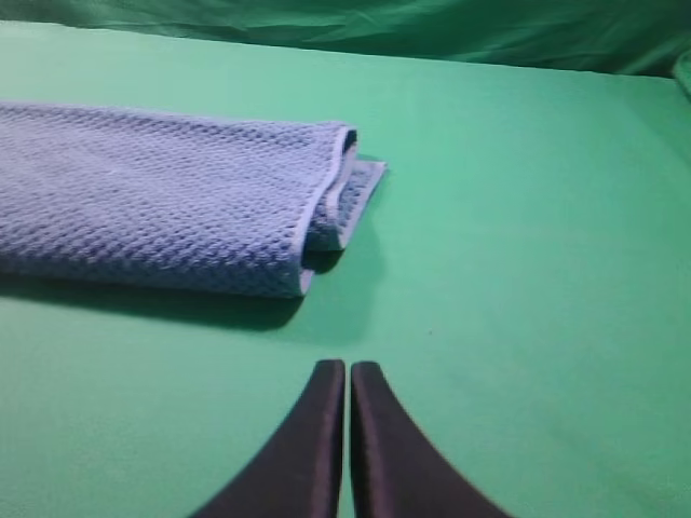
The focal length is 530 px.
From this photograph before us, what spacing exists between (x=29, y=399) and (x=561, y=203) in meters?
0.370

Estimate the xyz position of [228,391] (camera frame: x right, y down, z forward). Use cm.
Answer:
(-6.0, 7.5, 27.6)

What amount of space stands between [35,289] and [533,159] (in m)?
0.393

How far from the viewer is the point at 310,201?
0.344 metres

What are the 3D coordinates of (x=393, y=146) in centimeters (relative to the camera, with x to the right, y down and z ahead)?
(4.5, -9.1, 48.4)

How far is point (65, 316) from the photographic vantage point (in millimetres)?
318

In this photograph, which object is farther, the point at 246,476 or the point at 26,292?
the point at 26,292

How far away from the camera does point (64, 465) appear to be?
24.4 centimetres

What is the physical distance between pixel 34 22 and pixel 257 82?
43.0 cm

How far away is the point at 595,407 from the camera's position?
268 millimetres

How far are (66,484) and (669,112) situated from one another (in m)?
0.589

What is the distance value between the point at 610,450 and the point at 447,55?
553 mm

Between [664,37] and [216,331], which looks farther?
[664,37]

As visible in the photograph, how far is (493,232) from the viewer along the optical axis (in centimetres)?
38.2

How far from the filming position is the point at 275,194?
370mm

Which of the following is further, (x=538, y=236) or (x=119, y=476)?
(x=538, y=236)

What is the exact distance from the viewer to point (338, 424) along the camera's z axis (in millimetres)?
95

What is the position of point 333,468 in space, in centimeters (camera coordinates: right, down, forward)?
(-0.2, 3.5, 8.4)

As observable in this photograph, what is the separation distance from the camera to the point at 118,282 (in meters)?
0.327

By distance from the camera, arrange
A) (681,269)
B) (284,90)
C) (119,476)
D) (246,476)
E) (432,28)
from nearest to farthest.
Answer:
(246,476) < (119,476) < (681,269) < (284,90) < (432,28)

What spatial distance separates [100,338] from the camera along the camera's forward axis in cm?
30.4

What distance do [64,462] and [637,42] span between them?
0.686 meters

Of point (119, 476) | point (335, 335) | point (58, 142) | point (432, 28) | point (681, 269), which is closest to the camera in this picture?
point (119, 476)
